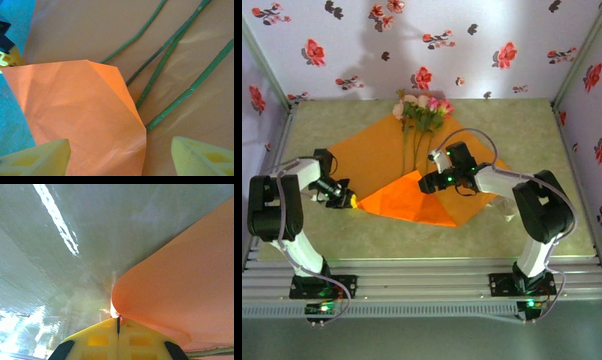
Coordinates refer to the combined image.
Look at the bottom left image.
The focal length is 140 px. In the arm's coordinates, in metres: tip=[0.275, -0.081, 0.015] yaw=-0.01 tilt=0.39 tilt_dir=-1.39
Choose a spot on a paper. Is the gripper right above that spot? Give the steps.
Paper: pixel (183, 286)
Where the gripper would land: (118, 314)
Offset right in the picture ≈ 0.033 m
Offset up in the picture ≈ 0.029 m
Picture right, in the arm's axes = (cos(yaw), sin(yaw)) = (cos(-0.01), sin(-0.01)) = (1.000, -0.010)
Picture up, in the arm's axes = (-sin(yaw), cos(yaw)) = (0.010, 1.000)
Move = offset right × picture right + offset up × picture up = 0.033 × (1.000, -0.010) + 0.029 × (0.010, 1.000) = (0.033, 0.029) m
New position = tip + move = (0.275, -0.081) + (0.033, 0.029) = (0.308, -0.052) m
Length of the move = √(0.033² + 0.029²) = 0.044 m
Lined up (within 0.02 m)? 0.044 ≥ 0.02, so no
